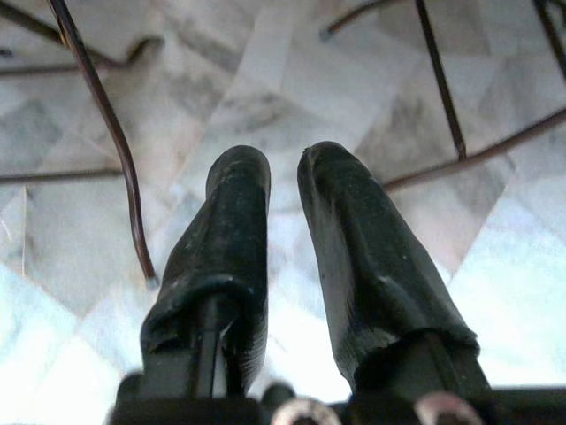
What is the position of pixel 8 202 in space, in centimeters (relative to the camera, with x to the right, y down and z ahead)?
(-62.8, -1.0, 81.1)

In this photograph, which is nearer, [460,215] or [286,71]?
[460,215]

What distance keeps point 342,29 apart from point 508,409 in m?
0.993

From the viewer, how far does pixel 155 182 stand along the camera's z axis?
79.6 centimetres

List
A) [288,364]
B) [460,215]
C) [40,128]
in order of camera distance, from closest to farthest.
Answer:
[288,364]
[460,215]
[40,128]

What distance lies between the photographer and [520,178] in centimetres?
77.3

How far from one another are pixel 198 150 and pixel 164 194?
129 mm

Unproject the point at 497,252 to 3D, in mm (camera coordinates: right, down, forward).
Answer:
(444, 95, 719)

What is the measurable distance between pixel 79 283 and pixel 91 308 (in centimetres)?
6.1

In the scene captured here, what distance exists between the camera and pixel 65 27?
19.91 inches

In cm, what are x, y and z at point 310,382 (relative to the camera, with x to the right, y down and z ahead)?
(5.4, 31.7, 63.6)

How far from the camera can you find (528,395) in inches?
1.92

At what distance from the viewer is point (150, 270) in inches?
27.05

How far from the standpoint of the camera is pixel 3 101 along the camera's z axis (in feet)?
2.974

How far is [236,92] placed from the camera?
0.870 meters

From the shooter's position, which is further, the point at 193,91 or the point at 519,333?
the point at 193,91

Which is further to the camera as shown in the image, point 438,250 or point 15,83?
point 15,83

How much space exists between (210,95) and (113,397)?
680mm

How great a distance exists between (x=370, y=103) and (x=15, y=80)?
91.6 centimetres

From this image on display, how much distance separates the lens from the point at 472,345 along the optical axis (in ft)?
0.224

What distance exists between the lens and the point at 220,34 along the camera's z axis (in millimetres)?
940

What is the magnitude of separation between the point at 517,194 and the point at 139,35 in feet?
3.340

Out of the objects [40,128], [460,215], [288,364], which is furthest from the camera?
[40,128]
